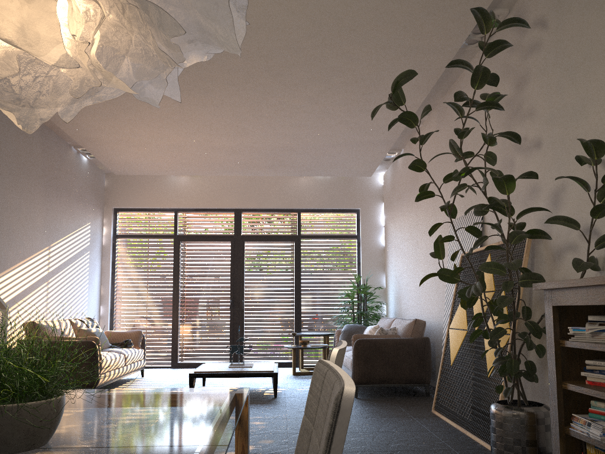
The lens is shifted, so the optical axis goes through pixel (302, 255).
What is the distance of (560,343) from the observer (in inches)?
116

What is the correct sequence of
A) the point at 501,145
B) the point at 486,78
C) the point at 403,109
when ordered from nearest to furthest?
the point at 486,78 → the point at 501,145 → the point at 403,109

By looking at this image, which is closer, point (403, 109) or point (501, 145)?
point (501, 145)

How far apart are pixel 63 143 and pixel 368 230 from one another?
5293 mm

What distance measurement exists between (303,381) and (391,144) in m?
3.67

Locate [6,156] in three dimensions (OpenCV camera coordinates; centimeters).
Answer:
(-345, -116, 611)

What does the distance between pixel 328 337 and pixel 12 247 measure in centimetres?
488

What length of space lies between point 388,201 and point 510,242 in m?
6.21

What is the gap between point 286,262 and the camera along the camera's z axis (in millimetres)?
9745

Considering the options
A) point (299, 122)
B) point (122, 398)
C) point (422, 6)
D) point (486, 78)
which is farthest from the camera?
point (299, 122)

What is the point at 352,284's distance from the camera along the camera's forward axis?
9761mm

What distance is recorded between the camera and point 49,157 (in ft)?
23.8

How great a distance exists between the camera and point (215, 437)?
125cm

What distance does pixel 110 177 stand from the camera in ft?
31.5

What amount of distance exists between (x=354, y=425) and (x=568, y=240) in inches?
93.0

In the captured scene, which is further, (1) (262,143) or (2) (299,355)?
(2) (299,355)

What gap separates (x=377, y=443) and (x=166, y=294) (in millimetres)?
6408

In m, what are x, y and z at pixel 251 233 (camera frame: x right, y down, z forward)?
(-0.94, -0.41, 9.77)

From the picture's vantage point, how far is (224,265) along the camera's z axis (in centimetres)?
969

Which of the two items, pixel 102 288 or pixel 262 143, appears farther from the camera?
pixel 102 288

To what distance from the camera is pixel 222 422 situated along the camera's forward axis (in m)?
1.42

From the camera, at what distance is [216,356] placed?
9.51 meters

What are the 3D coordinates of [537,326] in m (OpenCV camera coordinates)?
(1.46, 0.44, 3.24)
